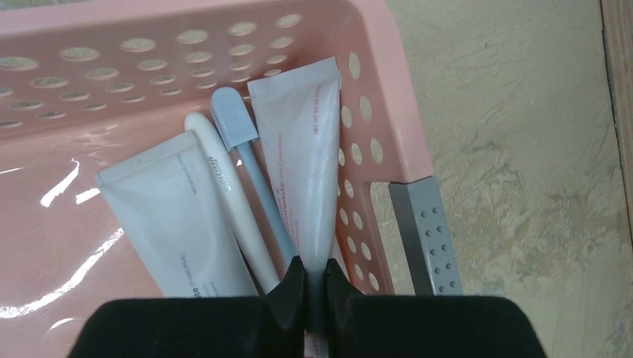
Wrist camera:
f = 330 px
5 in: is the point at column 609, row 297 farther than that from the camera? yes
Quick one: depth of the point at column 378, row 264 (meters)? 0.136 m
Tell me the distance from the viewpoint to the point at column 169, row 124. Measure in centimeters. 15.3 cm
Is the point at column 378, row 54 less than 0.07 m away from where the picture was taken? no
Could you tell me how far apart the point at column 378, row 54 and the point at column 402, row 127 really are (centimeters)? 2.3 cm
